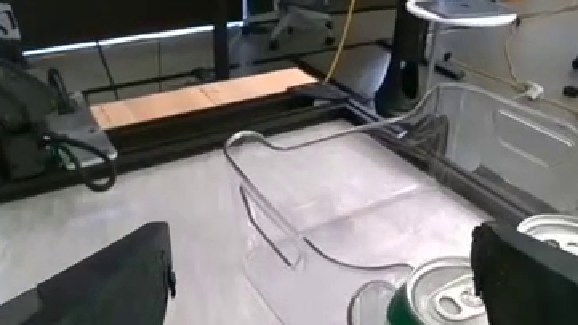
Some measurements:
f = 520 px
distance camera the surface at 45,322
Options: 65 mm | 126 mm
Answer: 65 mm
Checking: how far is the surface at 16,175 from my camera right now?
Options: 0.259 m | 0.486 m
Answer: 0.486 m
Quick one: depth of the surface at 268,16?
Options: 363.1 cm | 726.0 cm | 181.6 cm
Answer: 363.1 cm
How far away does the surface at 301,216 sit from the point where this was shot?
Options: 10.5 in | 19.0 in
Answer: 19.0 in
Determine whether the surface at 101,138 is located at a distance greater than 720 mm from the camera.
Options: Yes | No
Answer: No
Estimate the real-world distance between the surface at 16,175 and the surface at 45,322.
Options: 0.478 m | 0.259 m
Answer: 0.478 m
